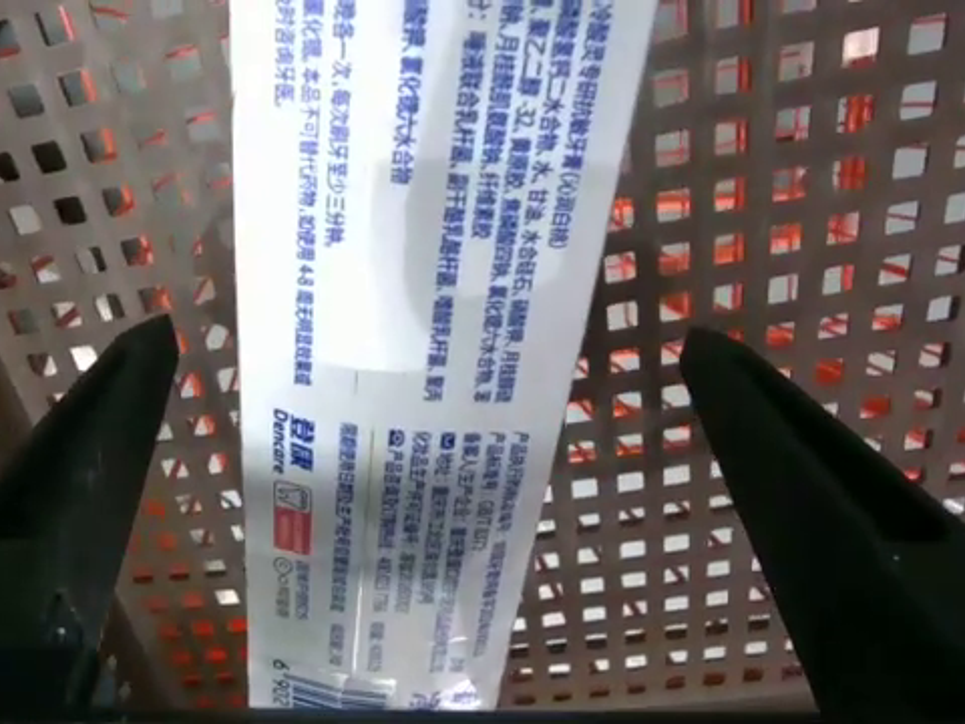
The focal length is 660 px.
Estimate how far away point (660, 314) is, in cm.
14.5
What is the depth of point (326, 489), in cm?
9.0
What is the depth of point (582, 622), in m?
0.187
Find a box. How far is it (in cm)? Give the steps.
Position in the image: (421, 342)
Endpoints: (240, 354), (577, 354)
Size in pixels = 577 − 240 = 337 px
Physical size ≈ 4.2 cm
Depth = focal length × physical size ÷ size in pixels = 660 × 4.2 ÷ 337 = 8.2 cm
